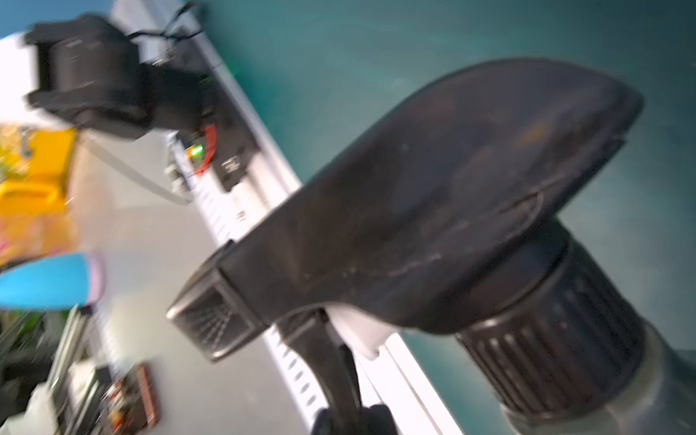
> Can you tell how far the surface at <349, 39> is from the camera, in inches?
12 inches
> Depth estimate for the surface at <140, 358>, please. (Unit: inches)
24 inches
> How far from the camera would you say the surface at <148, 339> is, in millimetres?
588 millimetres
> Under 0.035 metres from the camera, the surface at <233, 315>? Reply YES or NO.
NO
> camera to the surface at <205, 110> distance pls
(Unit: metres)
0.42 metres
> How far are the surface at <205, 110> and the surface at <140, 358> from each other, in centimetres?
41 centimetres
